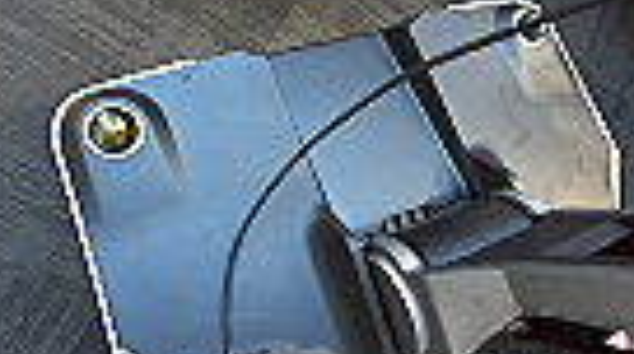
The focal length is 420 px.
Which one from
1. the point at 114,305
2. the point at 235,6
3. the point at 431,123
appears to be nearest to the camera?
the point at 114,305

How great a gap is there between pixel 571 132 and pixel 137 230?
553 mm

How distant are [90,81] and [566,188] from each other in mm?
706

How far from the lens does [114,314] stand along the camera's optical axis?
380mm

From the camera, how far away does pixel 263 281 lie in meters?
0.410

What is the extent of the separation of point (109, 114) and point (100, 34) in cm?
34.8

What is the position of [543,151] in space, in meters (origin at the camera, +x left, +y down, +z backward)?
(-0.293, -0.033, -0.539)

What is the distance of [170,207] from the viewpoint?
1.339 feet

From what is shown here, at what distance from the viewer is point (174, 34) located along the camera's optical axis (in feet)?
2.352

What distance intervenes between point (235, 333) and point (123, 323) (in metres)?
0.102

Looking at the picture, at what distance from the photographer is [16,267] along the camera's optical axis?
58.7 centimetres

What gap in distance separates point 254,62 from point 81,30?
0.380 meters

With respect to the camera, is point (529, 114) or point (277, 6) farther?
point (277, 6)

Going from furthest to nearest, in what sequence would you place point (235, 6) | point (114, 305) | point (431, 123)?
point (235, 6) → point (431, 123) → point (114, 305)

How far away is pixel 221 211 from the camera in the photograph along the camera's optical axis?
16.46 inches

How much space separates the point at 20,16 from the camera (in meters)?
0.645

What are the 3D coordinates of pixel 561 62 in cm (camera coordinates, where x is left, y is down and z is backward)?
(-34.3, -16.0, -58.9)

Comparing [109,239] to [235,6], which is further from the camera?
[235,6]

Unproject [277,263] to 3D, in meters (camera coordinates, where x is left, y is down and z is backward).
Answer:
(0.040, 0.087, -0.417)

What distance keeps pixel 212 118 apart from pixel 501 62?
38.3 cm

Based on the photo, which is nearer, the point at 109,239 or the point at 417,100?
the point at 109,239

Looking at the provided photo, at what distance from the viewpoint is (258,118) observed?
0.449 metres

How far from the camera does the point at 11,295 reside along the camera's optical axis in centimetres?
57.9
